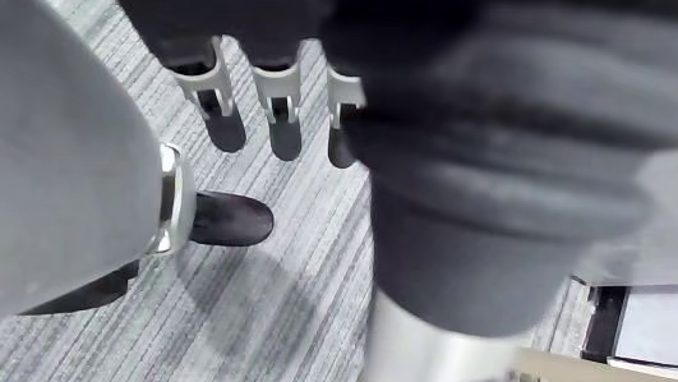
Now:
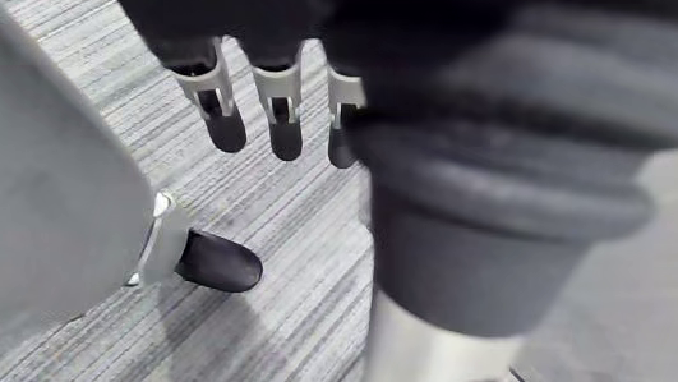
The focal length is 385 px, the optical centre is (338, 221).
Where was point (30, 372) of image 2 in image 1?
[73, 370]
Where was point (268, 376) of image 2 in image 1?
[308, 315]
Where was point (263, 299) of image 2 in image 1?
[282, 244]
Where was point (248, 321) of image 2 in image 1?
[273, 268]
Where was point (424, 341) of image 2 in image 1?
on the gripper
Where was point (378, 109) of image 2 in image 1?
on the gripper
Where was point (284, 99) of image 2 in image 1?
on the gripper
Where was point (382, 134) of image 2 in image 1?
on the gripper
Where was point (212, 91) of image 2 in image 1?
on the gripper
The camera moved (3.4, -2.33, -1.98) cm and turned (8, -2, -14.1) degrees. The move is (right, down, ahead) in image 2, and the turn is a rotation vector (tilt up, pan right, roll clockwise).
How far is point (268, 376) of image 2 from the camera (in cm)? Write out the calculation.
In image 1: (308, 315)
Lens distortion: small
Corrected for the turn = (308, 315) rotated by (-8, 2, 14.1) degrees = (291, 364)
Disparity in x = 291 - 268 = 23 px
Pixels from centre = 291 - 338 = -47 px
Depth = (focal length × move right - pixels from centre × move ahead) / disparity = (385 × 3.4 - (-47) × (-1.98)) / 23 = (1309 - 93.06) / 23 = 1215.94 / 23 = 52.9 cm
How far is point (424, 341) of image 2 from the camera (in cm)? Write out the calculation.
In image 1: it moves with the camera, so can't triangulate
Depth ≈ 7.7 cm
